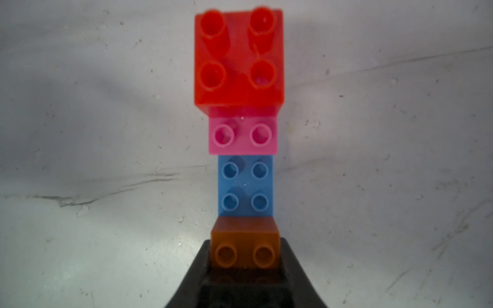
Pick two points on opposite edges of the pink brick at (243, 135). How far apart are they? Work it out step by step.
Physical size ≈ 3.3 cm
Opposite edges: (209, 135), (277, 135)
Size in the image = 277 − 209 = 68 px
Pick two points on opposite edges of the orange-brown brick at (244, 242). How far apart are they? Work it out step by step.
Physical size ≈ 3.1 cm
Opposite edges: (210, 242), (280, 242)
Size in the image = 280 − 210 = 70 px
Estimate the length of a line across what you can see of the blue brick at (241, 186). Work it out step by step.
Physical size ≈ 3.0 cm
Opposite edges: (218, 186), (273, 186)
Size in the image = 273 − 218 = 55 px
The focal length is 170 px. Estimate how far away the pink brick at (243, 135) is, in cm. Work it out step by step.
Depth = focal length × physical size ÷ size in the image = 170 × 3.3 ÷ 68 = 8.2 cm
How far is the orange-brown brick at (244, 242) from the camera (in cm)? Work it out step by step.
Depth = focal length × physical size ÷ size in the image = 170 × 3.1 ÷ 70 = 7.5 cm
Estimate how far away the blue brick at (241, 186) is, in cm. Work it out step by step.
Depth = focal length × physical size ÷ size in the image = 170 × 3.0 ÷ 55 = 9.3 cm
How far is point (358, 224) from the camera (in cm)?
11.1
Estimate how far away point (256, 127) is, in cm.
8.1
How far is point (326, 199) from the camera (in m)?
0.11
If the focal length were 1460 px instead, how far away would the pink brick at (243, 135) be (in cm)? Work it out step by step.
Depth = focal length × physical size ÷ size in the image = 1460 × 3.3 ÷ 68 = 70.9 cm
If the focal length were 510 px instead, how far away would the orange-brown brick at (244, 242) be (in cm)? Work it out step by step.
Depth = focal length × physical size ÷ size in the image = 510 × 3.1 ÷ 70 = 22.6 cm
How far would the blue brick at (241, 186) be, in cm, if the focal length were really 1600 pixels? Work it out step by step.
Depth = focal length × physical size ÷ size in the image = 1600 × 3.0 ÷ 55 = 87.3 cm
